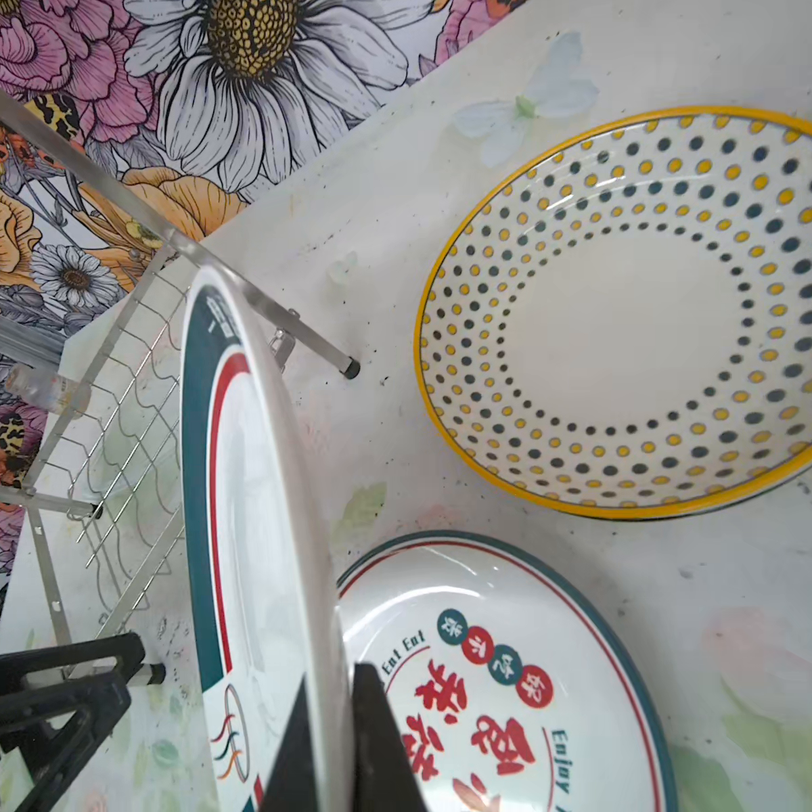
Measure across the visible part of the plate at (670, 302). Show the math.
Physical size ≈ 20.5 cm
Opposite edges: (621, 121), (717, 506)
Apparent size = √((717 − 621)² + (506 − 121)²) = 397 px
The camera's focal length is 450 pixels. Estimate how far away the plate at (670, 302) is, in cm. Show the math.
Depth = focal length × physical size ÷ apparent size = 450 × 20.5 ÷ 397 = 23.2 cm
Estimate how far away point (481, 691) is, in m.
0.25
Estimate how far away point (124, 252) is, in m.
0.65
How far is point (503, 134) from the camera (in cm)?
38.0
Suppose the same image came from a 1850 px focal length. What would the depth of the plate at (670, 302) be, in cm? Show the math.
Depth = focal length × physical size ÷ apparent size = 1850 × 20.5 ÷ 397 = 95.5 cm
